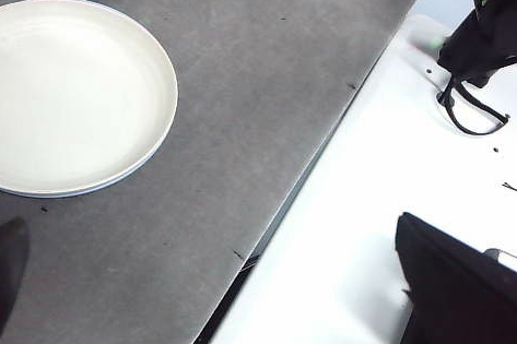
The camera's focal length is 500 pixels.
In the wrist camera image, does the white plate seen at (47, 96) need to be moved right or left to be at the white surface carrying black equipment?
right
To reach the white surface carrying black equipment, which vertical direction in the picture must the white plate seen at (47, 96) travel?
up
